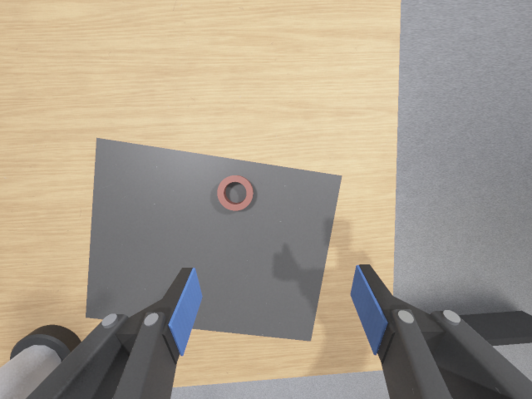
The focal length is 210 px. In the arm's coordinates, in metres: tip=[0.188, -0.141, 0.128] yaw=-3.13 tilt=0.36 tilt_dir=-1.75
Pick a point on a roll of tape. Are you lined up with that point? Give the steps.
Roll of tape: at (235, 204)
Spot straight below the gripper: (262, 208)
Offset right in the picture ≈ -0.039 m
Offset up in the picture ≈ 0.009 m
Picture right, in the arm's axes = (cos(yaw), sin(yaw)) = (cos(-3.13), sin(-3.13)) = (-1.000, -0.012)
Picture up, in the arm's axes = (-sin(yaw), cos(yaw)) = (0.012, -1.000)
Move = offset right * picture right + offset up * picture up = -0.039 * (-1.000, -0.012) + 0.009 * (0.012, -1.000) = (0.039, -0.009) m
Goal = tip + move = (0.188, -0.141) + (0.039, -0.009) = (0.227, -0.150) m
Distance to move = sqrt(0.039^2 + (-0.009)^2) = 0.040 m
Lined up (within 0.02 m)? 0.040 >= 0.02, so no
